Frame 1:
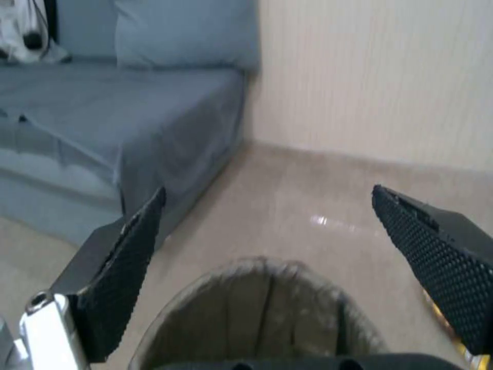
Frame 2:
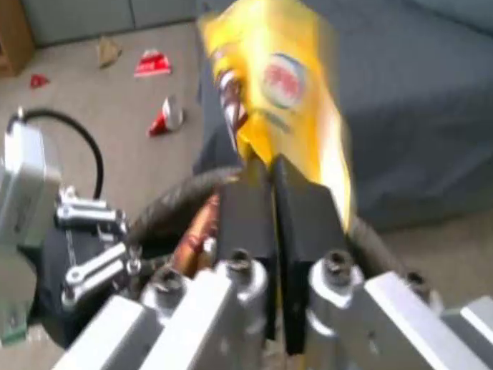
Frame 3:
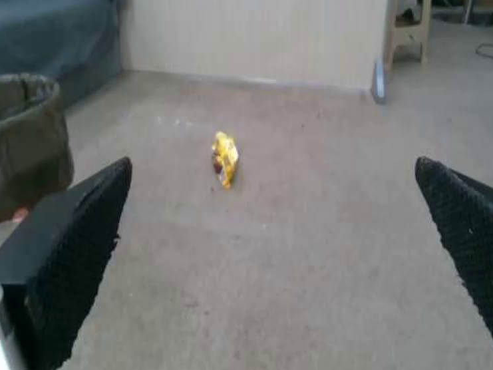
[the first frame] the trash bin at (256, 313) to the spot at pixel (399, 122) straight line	100 centimeters
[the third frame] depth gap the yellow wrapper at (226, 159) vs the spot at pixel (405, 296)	33 centimeters
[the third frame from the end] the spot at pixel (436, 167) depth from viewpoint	108 centimeters
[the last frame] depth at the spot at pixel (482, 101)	134 centimeters
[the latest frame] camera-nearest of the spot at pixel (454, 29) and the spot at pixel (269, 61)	the spot at pixel (269, 61)
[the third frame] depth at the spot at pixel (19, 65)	104 centimeters
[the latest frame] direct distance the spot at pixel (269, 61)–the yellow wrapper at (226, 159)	71 centimeters
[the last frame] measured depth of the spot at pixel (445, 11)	293 centimeters
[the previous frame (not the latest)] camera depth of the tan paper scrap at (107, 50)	170 centimeters
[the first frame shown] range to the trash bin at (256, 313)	35 centimeters
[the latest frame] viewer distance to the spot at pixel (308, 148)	103 centimeters
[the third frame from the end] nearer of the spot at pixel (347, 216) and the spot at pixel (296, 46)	the spot at pixel (347, 216)
